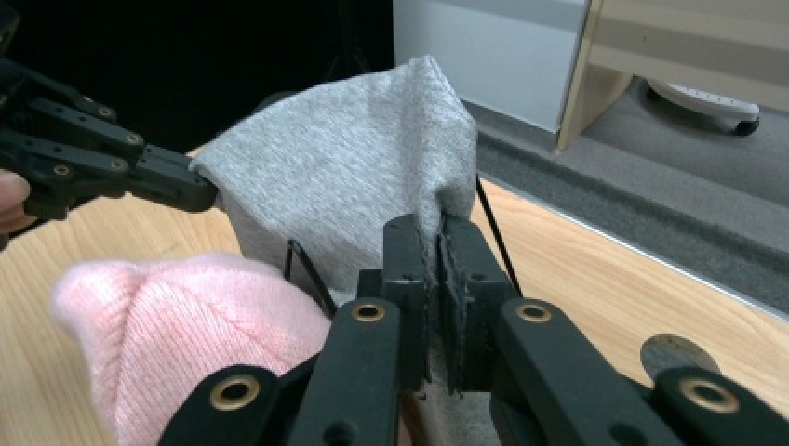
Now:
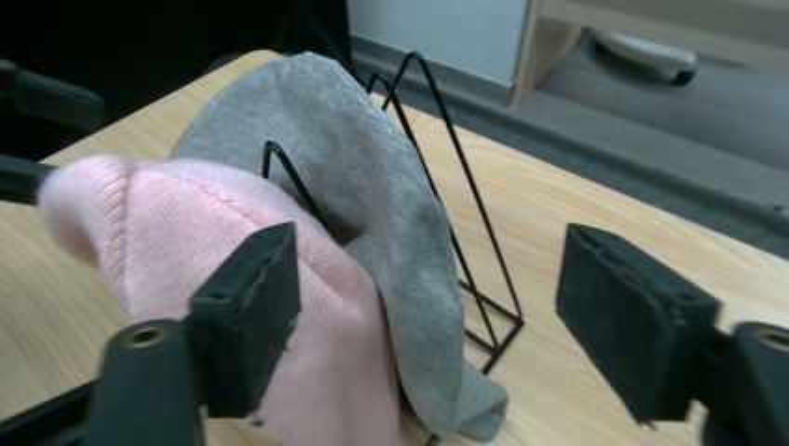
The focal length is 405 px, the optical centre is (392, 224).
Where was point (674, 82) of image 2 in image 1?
[734, 133]
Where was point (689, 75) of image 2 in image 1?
[752, 125]
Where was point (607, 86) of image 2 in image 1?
[659, 134]
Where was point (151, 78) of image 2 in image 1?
[206, 114]
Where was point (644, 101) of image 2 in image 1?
[700, 151]
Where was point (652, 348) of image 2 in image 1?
on the gripper
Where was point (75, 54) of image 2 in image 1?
[141, 91]
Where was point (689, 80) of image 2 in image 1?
[752, 131]
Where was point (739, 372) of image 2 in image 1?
on the gripper
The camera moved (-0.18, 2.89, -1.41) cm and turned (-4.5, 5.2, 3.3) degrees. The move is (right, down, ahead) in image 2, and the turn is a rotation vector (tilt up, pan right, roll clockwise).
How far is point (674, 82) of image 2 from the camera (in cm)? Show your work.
Same point in image 1: (734, 133)
Lens distortion: small
With the camera's turn undone = (734, 133) rotated by (4.5, -5.2, -3.3) degrees = (676, 89)
Parallax in y = 89 - 82 = 7 px, too small to triangulate
Depth by eye ~ 147.8 cm
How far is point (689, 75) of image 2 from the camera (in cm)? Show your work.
Same point in image 1: (752, 125)
Lens distortion: small
With the camera's turn undone = (752, 125) rotated by (4.5, -5.2, -3.3) degrees = (692, 80)
Parallax in y = 80 - 75 = 5 px, too small to triangulate
Depth by eye ~ 144.9 cm
